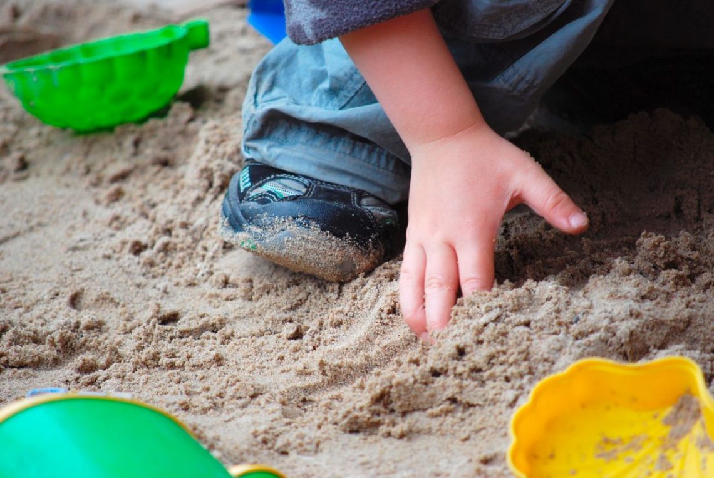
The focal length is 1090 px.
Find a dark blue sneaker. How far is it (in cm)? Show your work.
Location: (307, 223)
Endpoints: (223, 200), (393, 245)
Size in pixels = sqrt((393 - 223)^2 + (245 - 200)^2) = 176 px
Actual size: about 9.5 cm
Depth = focal length * actual size / size in pixels = 1090 * 9.5 / 176 = 58.8 cm
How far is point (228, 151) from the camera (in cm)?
71.4
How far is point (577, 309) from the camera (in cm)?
47.2
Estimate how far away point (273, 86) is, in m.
0.659
